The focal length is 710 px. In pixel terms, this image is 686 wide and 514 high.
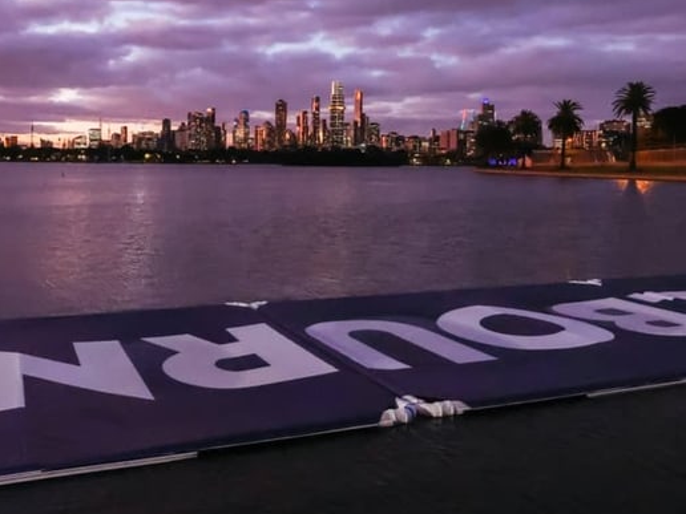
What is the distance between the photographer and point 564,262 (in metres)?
18.5

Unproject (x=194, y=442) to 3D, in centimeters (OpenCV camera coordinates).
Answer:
(-109, 134, 522)

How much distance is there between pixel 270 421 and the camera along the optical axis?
222 inches

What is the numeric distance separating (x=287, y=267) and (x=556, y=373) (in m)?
10.6

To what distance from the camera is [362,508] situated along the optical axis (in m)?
4.79

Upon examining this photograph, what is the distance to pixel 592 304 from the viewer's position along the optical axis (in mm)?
9832

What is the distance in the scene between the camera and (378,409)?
239 inches

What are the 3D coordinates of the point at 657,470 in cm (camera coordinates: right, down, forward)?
(217, 149, 566)

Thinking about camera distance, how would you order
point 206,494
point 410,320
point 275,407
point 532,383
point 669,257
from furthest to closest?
point 669,257, point 410,320, point 532,383, point 275,407, point 206,494

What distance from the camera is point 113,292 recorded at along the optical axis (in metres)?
13.4

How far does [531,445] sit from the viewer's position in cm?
594

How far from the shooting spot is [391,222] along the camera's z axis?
31281mm

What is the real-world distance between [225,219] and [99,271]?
50.1ft

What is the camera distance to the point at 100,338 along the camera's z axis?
7.03 metres

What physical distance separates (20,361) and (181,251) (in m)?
13.9

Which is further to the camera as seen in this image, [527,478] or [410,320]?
[410,320]

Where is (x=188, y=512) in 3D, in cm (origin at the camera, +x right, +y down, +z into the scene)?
(-98, 159, 453)

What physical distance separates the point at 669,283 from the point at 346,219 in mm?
21518

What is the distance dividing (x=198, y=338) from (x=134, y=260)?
1139 centimetres

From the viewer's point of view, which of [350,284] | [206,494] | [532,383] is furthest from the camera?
[350,284]

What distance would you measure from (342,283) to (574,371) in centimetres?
805

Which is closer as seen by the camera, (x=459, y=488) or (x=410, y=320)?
(x=459, y=488)
